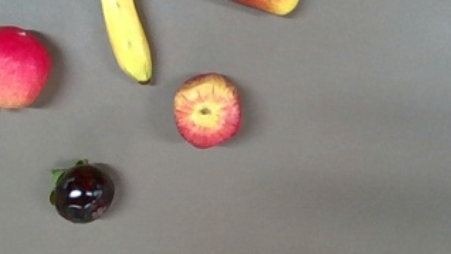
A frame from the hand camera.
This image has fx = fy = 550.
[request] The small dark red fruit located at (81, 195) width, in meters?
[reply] Roughly 0.062 m
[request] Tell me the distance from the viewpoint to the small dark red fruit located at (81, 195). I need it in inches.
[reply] Roughly 21.5 in
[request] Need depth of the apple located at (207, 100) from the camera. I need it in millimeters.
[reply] Roughly 515 mm
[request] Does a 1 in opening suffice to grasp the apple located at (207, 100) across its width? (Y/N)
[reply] N
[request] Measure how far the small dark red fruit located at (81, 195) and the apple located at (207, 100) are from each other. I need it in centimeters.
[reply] Roughly 16.1 cm
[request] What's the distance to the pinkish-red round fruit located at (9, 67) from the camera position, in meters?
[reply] Roughly 0.509 m
